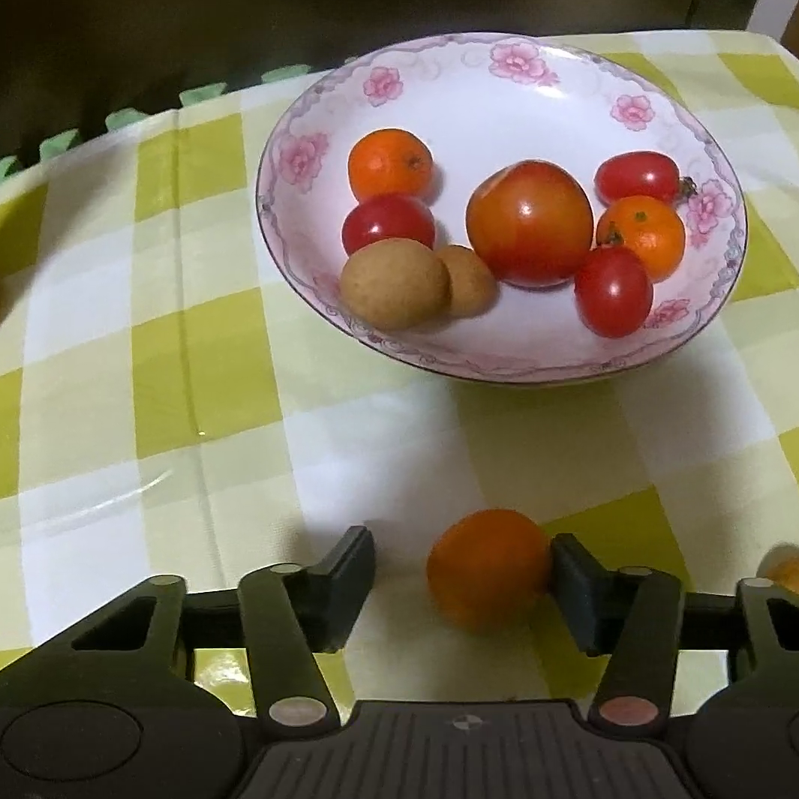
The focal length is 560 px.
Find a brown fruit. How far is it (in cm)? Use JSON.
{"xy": [474, 286], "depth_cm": 17.5}
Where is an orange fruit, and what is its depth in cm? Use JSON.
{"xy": [491, 564], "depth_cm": 14.6}
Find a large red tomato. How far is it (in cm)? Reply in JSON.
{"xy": [528, 222], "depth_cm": 16.8}
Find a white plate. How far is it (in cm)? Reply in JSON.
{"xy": [487, 100], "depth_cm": 23.3}
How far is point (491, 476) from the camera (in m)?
0.181
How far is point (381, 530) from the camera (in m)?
0.172
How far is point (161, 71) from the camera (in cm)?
22.8
